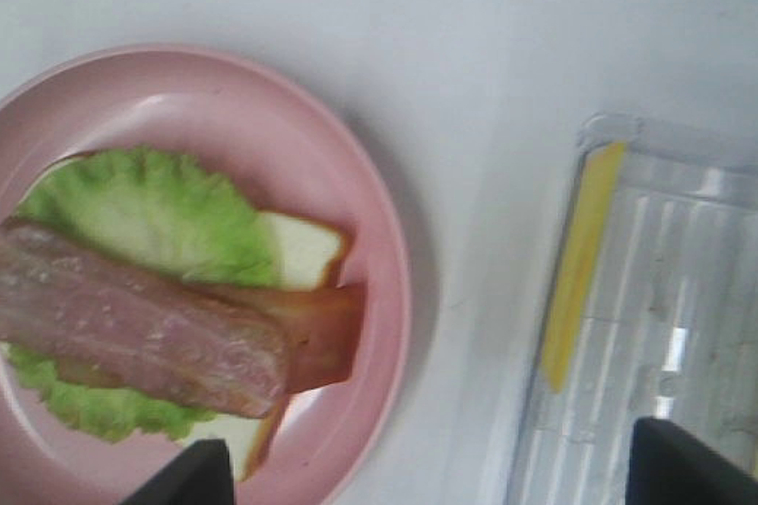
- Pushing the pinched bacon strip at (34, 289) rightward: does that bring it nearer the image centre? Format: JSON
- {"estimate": "yes"}
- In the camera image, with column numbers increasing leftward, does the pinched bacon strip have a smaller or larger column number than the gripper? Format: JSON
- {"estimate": "larger"}
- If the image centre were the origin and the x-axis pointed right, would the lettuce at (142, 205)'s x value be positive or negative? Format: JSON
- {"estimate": "negative"}
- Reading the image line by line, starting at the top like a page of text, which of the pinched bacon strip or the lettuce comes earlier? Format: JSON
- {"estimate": "the lettuce"}
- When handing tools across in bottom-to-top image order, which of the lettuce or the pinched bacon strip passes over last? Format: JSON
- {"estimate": "the lettuce"}
